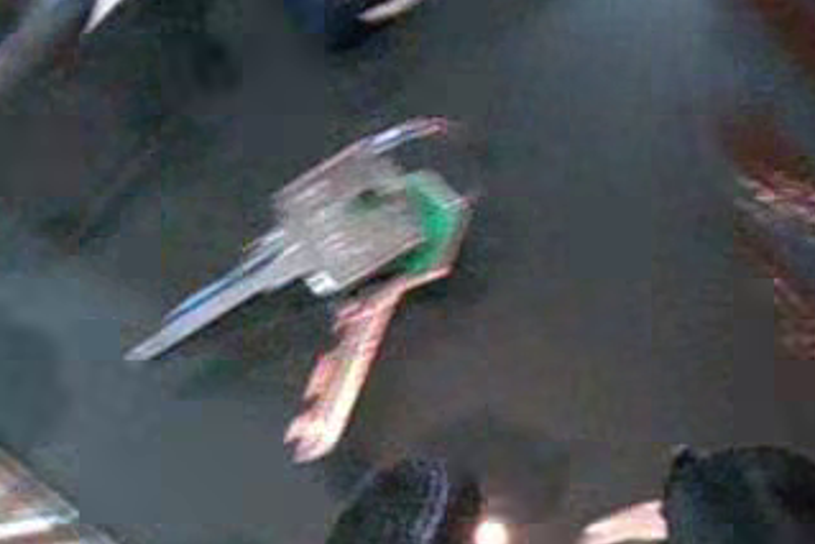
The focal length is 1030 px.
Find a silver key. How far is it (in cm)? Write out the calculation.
Position in the image: (348, 223)
Edges: (143, 340), (406, 186)
Size in the image = sqrt((406 - 143)**2 + (340 - 186)**2) = 305 px
True size ~ 5.2 cm
Depth = focal length * true size / size in the image = 1030 * 5.2 / 305 = 17.6 cm
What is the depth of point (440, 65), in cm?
18.3
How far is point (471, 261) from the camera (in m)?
0.166
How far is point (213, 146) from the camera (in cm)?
18.7
